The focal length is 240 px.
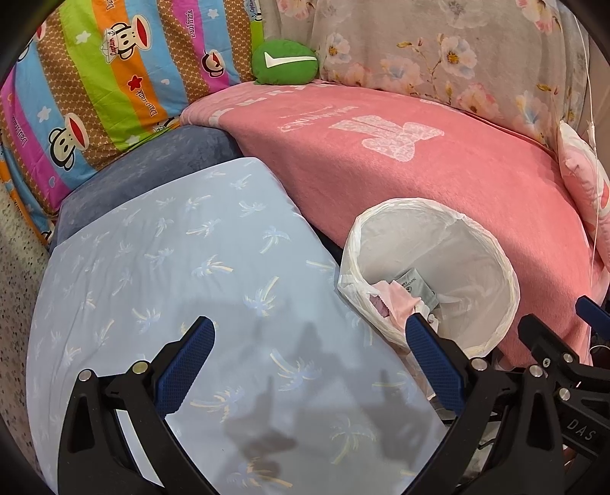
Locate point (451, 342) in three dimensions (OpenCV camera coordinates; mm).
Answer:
(59, 39, 79)

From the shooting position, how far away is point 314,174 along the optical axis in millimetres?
501

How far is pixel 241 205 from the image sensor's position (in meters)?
0.382

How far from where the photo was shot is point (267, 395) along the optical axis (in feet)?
0.617

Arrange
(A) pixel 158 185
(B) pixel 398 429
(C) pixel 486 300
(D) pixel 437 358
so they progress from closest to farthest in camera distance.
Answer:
(D) pixel 437 358
(B) pixel 398 429
(C) pixel 486 300
(A) pixel 158 185

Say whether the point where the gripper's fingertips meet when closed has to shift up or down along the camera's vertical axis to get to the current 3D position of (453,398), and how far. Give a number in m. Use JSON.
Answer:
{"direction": "down", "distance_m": 0.018}

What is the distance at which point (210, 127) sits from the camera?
74.5 centimetres

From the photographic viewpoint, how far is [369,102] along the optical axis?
0.666 meters

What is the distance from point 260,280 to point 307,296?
61 millimetres

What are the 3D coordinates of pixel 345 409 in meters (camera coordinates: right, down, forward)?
(0.032, 0.147, 0.175)

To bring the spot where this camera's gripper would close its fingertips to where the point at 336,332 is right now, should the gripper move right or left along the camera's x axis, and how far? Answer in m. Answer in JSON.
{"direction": "right", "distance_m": 0.027}

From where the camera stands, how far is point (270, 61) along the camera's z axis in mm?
905

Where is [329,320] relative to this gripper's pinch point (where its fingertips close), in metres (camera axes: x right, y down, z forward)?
(0.020, 0.041, 0.109)

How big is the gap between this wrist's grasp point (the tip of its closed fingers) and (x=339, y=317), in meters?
0.121

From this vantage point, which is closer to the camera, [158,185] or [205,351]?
[205,351]

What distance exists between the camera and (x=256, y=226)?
0.344m

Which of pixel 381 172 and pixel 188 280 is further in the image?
pixel 381 172

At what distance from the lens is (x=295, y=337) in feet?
0.750

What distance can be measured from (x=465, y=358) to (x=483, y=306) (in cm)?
29.5

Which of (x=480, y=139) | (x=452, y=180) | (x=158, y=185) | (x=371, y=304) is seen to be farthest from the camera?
(x=158, y=185)

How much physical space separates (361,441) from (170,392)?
179mm

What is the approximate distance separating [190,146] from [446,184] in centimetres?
74.8

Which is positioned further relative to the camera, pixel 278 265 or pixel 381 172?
pixel 381 172

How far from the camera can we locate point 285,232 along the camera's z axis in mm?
333

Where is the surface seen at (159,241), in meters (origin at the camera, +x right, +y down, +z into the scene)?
(-0.250, -0.012, 0.333)

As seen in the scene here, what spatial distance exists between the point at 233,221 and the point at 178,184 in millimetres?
223

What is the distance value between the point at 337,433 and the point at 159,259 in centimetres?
33.0
